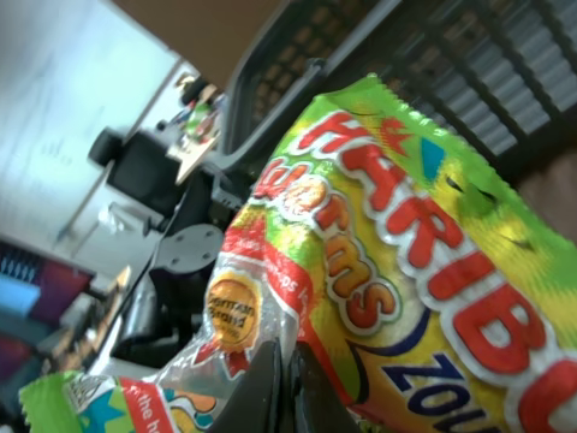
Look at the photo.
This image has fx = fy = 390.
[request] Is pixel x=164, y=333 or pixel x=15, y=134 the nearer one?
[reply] The nearer one is pixel x=164, y=333.
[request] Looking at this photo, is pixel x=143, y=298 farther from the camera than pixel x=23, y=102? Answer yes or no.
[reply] No
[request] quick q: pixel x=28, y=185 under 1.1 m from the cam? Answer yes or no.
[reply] No
